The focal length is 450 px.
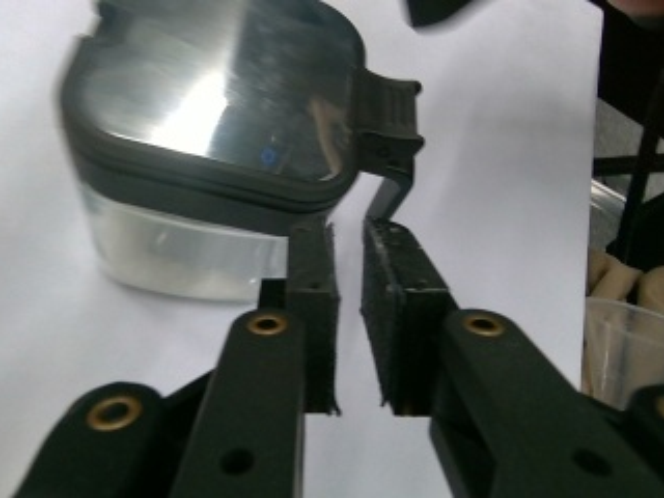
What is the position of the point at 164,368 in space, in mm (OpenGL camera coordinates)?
(-62, -44, -162)

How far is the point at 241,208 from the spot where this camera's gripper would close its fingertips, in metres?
0.028

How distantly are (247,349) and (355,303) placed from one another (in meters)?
0.133

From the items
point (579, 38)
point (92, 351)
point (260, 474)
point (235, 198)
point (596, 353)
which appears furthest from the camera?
point (579, 38)

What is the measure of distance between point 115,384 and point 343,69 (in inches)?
4.11

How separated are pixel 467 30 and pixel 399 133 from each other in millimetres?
219

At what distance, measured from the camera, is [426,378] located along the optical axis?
8.4 centimetres

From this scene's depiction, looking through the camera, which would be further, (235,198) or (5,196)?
(5,196)

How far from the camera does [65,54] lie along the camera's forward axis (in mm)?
200

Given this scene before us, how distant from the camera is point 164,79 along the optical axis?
108 millimetres

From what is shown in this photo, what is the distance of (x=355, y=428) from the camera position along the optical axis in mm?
177

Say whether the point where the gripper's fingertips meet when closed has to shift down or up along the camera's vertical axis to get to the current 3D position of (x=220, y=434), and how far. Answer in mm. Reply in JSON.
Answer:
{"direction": "down", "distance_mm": 20}

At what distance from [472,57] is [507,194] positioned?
101mm

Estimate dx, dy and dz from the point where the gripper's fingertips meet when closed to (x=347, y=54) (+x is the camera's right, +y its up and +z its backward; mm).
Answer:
(2, 59, -21)

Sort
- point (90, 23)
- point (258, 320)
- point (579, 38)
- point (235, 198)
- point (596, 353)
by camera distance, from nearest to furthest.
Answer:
point (258, 320) → point (235, 198) → point (90, 23) → point (596, 353) → point (579, 38)

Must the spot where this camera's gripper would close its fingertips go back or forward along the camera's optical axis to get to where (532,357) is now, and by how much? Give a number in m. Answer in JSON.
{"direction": "back", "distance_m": 0.045}

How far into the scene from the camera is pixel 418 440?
18.4cm

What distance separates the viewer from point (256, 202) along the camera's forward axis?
0.111 m

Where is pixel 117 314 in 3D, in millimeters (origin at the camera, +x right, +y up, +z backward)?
(-81, -25, -163)

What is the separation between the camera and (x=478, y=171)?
10.04 inches

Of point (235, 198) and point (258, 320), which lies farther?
point (235, 198)

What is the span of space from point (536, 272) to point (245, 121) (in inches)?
7.28

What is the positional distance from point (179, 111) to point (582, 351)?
22.8 centimetres

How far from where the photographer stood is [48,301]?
157 millimetres

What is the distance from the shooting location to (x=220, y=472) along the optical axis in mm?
47

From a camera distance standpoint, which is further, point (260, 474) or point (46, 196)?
point (46, 196)

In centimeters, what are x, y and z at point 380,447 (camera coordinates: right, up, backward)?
(1.9, -7.8, -17.8)
